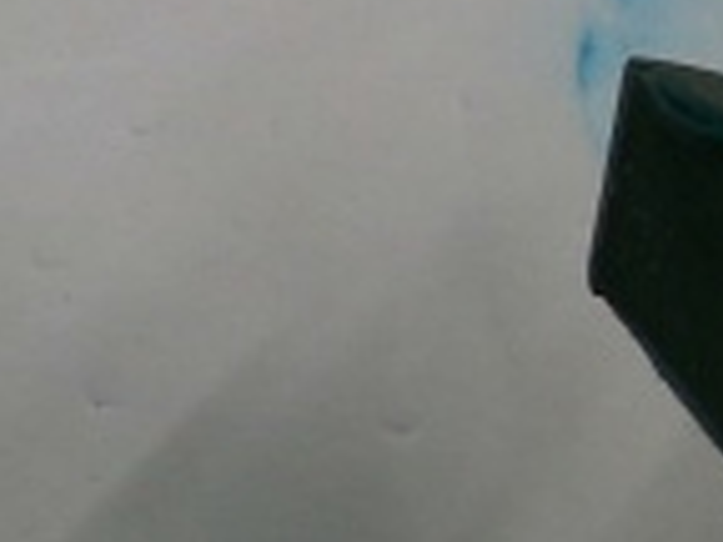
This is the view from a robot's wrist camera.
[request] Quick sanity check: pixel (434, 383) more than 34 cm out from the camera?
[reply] No.
